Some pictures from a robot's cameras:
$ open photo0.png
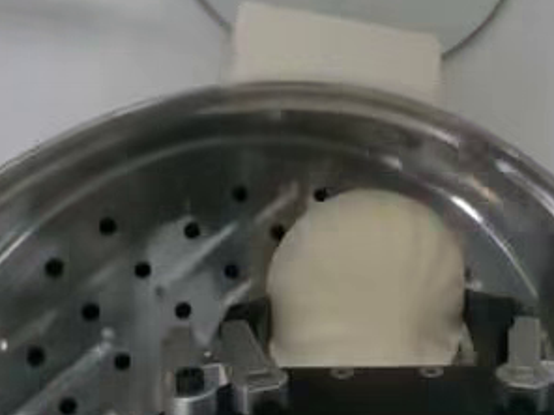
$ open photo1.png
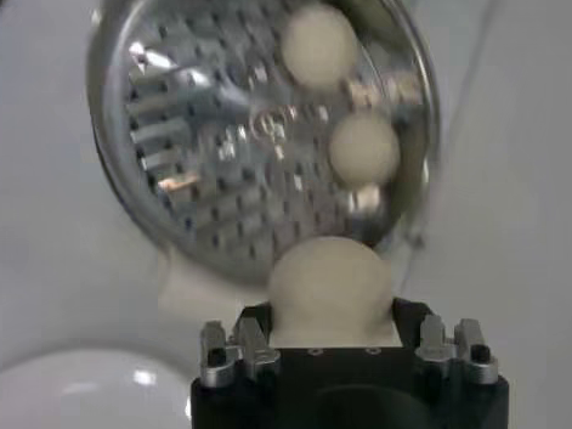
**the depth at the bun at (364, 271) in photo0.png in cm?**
The depth is 22.6 cm.

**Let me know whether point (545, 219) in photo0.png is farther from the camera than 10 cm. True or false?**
True.

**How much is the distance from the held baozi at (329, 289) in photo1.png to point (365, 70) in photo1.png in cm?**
~27.8 cm

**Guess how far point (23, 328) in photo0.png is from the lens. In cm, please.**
It's roughly 25.1 cm from the lens.

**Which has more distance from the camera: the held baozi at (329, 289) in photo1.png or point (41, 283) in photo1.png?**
Point (41, 283) in photo1.png lies farther out.

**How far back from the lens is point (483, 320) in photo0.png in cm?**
Approximately 20.2 cm.

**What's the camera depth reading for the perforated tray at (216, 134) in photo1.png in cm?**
It's 36.6 cm away.

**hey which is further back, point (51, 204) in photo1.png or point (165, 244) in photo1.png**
Point (51, 204) in photo1.png is deeper.

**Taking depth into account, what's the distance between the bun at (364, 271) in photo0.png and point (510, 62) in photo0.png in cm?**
Estimated: 28.6 cm.

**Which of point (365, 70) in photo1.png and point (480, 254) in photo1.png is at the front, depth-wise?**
The nearer one is point (365, 70) in photo1.png.

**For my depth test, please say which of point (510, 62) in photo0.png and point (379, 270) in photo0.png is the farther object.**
point (510, 62) in photo0.png

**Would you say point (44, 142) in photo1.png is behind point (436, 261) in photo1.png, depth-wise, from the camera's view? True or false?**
False.

